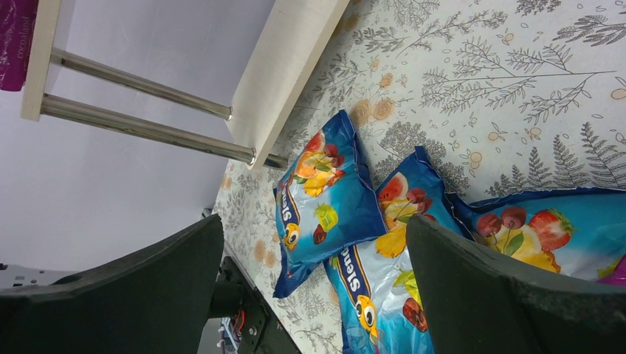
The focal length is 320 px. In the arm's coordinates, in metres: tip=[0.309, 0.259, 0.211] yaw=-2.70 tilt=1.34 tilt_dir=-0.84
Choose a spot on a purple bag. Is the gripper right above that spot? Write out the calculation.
Purple bag: at (16, 29)
Where the gripper would land: (500, 249)
Gap right in the picture: about -0.261 m
Gap up in the picture: about 0.211 m
Picture right, in the arm's axes = (cos(yaw), sin(yaw)) = (cos(-2.70), sin(-2.70)) = (-0.904, -0.427)
Picture up, in the arm's axes = (-sin(yaw), cos(yaw)) = (0.427, -0.904)
Move = gap right * picture right + gap up * picture up = -0.261 * (-0.904, -0.427) + 0.211 * (0.427, -0.904) = (0.326, -0.079) m
Target = tip + move = (0.309, 0.259) + (0.326, -0.079) = (0.635, 0.180) m
Distance to move = sqrt(0.326^2 + (-0.079)^2) = 0.335 m
Lined up (within 0.02 m)? 0.335 >= 0.02, so no
